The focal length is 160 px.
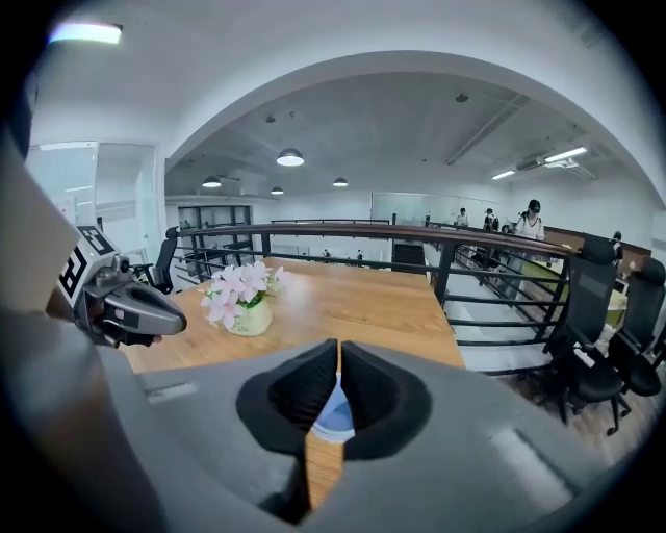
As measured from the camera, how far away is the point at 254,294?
306mm

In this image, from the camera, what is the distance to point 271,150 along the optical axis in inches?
152.51

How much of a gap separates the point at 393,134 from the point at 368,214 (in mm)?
2994

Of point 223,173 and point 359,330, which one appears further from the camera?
point 223,173

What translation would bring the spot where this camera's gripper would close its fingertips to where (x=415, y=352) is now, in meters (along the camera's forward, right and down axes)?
(0.202, 0.187, 0.153)

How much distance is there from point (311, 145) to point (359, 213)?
300.0cm

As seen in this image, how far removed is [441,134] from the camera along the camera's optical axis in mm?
2952

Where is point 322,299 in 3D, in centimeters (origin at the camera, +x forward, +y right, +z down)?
(54.2, -5.1, 13.0)

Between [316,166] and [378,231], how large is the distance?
563.3 centimetres

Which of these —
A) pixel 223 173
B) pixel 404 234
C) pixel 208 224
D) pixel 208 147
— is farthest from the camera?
pixel 208 224

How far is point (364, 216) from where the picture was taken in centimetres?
594.1

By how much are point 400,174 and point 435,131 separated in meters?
1.98

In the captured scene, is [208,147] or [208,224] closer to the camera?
[208,147]

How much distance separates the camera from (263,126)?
278.0 cm

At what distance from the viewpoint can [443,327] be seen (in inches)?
14.96

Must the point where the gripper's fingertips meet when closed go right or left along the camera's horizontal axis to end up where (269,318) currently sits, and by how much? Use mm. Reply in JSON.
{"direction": "left", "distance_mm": 178}

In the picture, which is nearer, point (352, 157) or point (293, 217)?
point (352, 157)

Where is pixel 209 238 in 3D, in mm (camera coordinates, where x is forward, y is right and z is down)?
(5126, -4930, -907)

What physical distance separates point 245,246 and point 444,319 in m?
7.39

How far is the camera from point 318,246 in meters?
6.24

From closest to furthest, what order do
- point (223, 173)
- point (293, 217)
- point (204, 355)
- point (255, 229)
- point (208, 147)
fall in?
point (204, 355), point (255, 229), point (208, 147), point (223, 173), point (293, 217)

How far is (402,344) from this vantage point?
1.110ft

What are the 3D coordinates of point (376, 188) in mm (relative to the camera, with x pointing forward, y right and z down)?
(5332, 1435, -2662)

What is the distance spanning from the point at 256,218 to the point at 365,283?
7310mm

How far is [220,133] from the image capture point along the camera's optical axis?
8.525ft

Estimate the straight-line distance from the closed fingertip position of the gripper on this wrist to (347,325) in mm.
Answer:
328

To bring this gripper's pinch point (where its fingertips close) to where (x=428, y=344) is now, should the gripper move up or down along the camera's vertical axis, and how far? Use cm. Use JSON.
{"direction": "down", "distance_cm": 14.7}
